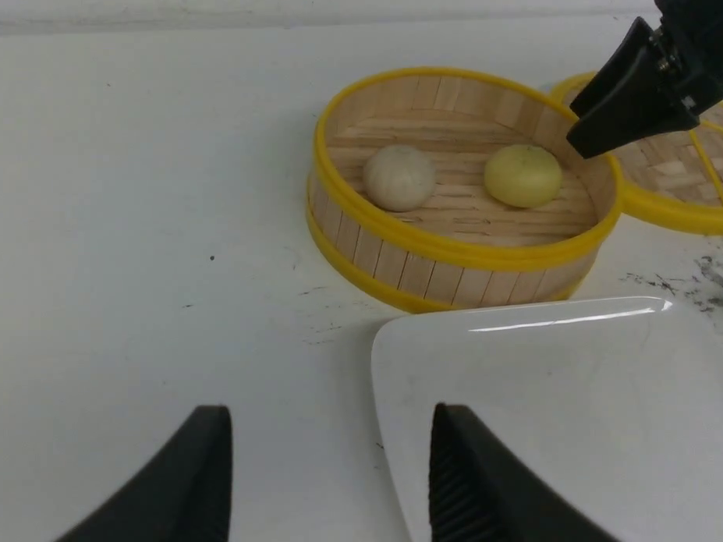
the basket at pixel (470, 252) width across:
222 mm
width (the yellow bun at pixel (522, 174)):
55 mm
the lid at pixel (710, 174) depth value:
591 mm
